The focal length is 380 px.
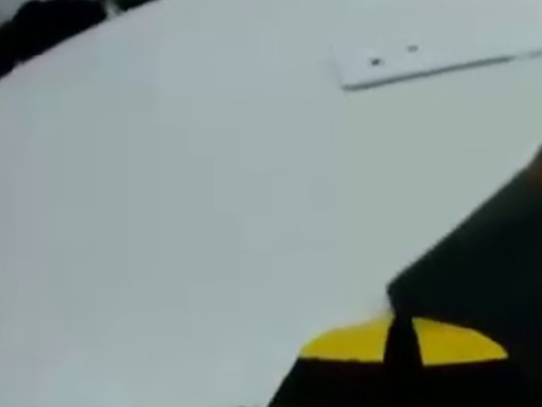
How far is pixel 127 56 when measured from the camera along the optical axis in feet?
1.573

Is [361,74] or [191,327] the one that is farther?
[361,74]

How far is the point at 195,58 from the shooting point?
38.2cm

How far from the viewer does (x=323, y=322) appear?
0.455 ft

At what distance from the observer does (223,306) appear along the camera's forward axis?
158 millimetres

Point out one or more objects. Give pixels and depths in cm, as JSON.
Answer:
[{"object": "white table", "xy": [134, 224], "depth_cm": 21.5}, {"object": "long white strip", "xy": [473, 54], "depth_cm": 23.9}]

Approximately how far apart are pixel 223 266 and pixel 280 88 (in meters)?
0.156

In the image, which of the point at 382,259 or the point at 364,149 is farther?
the point at 364,149

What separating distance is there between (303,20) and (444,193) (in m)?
0.294

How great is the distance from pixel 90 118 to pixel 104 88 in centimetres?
7.0

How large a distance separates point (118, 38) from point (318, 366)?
661 millimetres

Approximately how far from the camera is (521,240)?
123 millimetres

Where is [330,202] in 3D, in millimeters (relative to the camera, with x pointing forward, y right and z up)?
(180, 29, 0)

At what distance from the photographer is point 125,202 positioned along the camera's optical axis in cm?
23.3

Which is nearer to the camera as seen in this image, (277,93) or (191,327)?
(191,327)

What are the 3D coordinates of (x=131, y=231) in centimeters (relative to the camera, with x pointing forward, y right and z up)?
(21.2, -8.3, -1.7)

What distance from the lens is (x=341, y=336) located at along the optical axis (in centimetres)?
10.2

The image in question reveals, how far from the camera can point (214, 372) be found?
0.454 feet
